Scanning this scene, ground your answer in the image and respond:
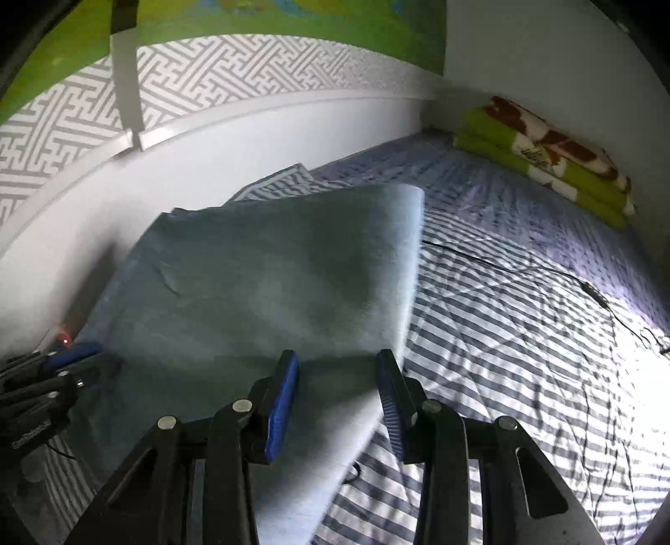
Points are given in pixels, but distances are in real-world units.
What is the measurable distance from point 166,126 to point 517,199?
84.1 centimetres

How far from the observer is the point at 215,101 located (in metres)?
0.28

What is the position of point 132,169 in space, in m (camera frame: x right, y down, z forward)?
(-0.294, -0.167, 0.258)

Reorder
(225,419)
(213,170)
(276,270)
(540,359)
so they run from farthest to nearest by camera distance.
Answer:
(213,170)
(540,359)
(276,270)
(225,419)

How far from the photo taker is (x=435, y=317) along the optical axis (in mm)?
300

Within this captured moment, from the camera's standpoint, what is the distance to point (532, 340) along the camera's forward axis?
263 mm

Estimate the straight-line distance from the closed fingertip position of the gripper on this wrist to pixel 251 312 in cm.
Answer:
6.1

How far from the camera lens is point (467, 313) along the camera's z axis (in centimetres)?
30.2

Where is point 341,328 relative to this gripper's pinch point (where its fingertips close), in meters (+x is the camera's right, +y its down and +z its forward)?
(0.003, -0.013, 0.008)

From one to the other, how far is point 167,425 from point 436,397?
0.24 m

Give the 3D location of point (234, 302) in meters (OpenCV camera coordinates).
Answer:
(-0.066, 0.012, 0.161)

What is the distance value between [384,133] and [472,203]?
1.745 ft

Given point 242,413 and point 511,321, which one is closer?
point 242,413

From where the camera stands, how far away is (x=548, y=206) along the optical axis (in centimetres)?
57.8

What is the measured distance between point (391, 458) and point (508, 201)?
0.70 m

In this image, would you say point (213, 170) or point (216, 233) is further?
point (213, 170)

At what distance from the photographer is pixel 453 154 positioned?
87.2cm

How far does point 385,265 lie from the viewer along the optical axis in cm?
15.0

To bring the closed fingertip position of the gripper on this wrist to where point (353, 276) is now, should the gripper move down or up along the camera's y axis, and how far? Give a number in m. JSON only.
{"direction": "up", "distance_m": 0.041}

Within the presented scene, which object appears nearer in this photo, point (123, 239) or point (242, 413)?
point (242, 413)

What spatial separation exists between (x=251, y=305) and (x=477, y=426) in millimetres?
140

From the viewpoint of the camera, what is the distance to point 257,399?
7.5 centimetres

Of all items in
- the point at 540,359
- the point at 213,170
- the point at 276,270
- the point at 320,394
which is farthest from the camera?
the point at 213,170

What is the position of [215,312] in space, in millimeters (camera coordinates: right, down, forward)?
(-79, 19, 159)

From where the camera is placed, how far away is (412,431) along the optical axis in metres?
0.06

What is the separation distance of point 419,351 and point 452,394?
0.06m

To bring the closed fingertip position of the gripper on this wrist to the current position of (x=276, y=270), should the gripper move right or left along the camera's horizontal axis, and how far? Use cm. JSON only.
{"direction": "left", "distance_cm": 4.0}
